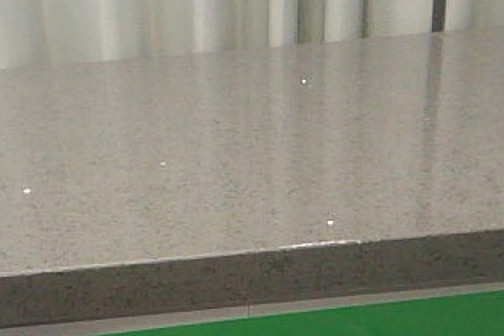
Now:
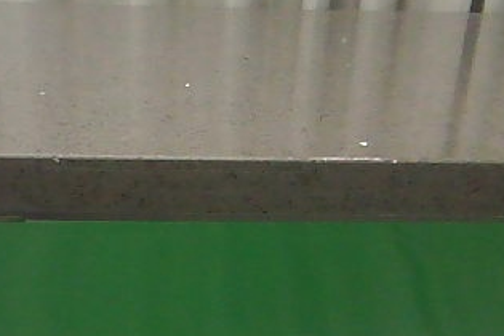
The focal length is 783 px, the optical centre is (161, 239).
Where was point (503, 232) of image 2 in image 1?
[464, 307]
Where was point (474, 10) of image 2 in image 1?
[436, 28]
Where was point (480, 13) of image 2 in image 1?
[441, 33]
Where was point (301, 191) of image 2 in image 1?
[276, 277]
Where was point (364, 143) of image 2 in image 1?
[331, 222]
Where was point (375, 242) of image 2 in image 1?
[346, 331]
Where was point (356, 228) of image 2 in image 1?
[328, 316]
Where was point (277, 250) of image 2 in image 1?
out of view
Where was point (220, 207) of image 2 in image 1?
[202, 299]
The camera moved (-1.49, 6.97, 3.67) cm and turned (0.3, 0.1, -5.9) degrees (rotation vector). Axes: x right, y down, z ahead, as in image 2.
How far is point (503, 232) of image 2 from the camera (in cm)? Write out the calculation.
Same point in image 1: (464, 307)
Lens distortion: small
Without the rotation = (464, 307) rotated by (-0.3, -0.1, 5.9) degrees = (454, 342)
Parallax in y = 342 - 232 = 110 px
Pixels from centre = 342 - 239 = 103 px
Depth = (focal length · move down - pixels from centre · move ahead) / parallax = (783 · 6.97 - 103 · 3.67) / 110 = (5457.51 - 378.01) / 110 = 5079.5 / 110 = 46.2 cm
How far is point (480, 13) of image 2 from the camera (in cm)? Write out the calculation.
Same point in image 1: (441, 33)
Lens distortion: small
Without the rotation = (441, 33) rotated by (-0.3, -0.1, 5.9) degrees = (459, 67)
Parallax in y = 67 - 13 = 54 px
Pixels from centre = 67 - 239 = -172 px
Depth = (focal length · move down - pixels from centre · move ahead) / parallax = (783 · 6.97 - (-172) · 3.67) / 54 = (5457.51 - (-631.24)) / 54 = 6088.75 / 54 = 112.8 cm
